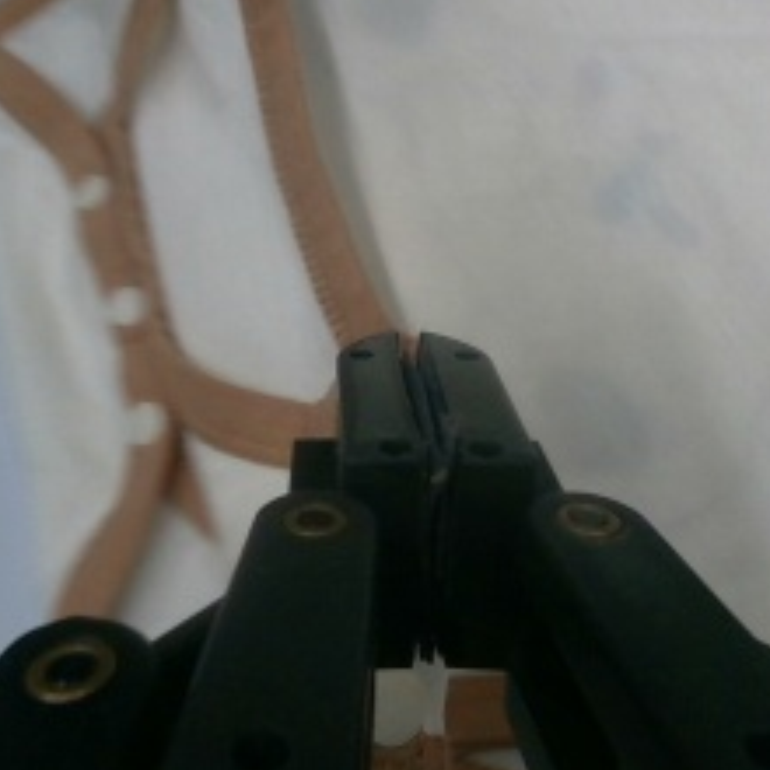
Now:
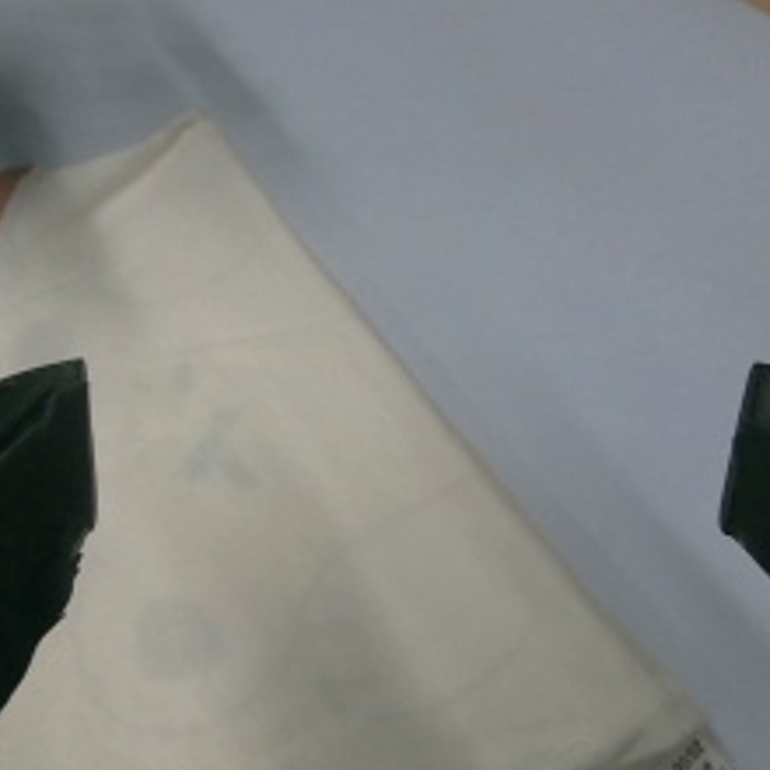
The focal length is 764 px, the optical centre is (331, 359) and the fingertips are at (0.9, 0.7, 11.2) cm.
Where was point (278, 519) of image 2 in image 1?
[727, 294]
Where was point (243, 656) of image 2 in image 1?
[679, 462]
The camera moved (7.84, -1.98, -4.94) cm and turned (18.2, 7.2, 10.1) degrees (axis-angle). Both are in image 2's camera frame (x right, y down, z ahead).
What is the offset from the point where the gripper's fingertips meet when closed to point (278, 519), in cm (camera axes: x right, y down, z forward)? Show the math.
In image 1: (727, 294)
Lens distortion: small
Without the rotation = (727, 294) rotated by (-18.2, -7.2, -10.1) degrees = (620, 478)
Disparity in x = 620 - 278 = 342 px
Pixels from centre = 620 - 331 = 289 px
Depth = (focal length * move right - pixels from centre * move ahead) / disparity = (764 * 7.84 - 289 * (-4.94)) / 342 = (5989.76 - (-1427.66)) / 342 = 7417.42 / 342 = 21.7 cm
Right of the camera = (x - centre x) * depth / focal length = (278 - 331) * 21.7 / 764 = -1.5 cm
Down from the camera = (y - centre y) * depth / focal length = (519 - 359) * 21.7 / 764 = 4.5 cm
Offset = (right, down, depth) - fingertips = (-1.5, 4.5, 21.7) - (0.9, 0.7, 11.2) = (-2.4, 3.8, 10.5) cm
Would closing now pinch that exact spot? no
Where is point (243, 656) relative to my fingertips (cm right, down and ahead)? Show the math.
In image 1: (679, 462)
Lens distortion: small
Without the rotation = (679, 462) rotated by (-18.2, -7.2, -10.1) degrees = (627, 656)
Disparity in x = 627 - 243 = 384 px
Pixels from centre = 627 - 331 = 296 px
Depth = (focal length * move right - pixels from centre * move ahead) / disparity = (764 * 7.84 - 296 * (-4.94)) / 384 = (5989.76 - (-1462.24)) / 384 = 7452 / 384 = 19.4 cm
Right of the camera = (x - centre x) * depth / focal length = (243 - 331) * 19.4 / 764 = -2.2 cm
Down from the camera = (y - centre y) * depth / focal length = (656 - 359) * 19.4 / 764 = 7.5 cm
Offset = (right, down, depth) - fingertips = (-2.2, 7.5, 19.4) - (0.9, 0.7, 11.2) = (-3.1, 6.8, 8.2) cm
Would closing now pinch that exact spot? no
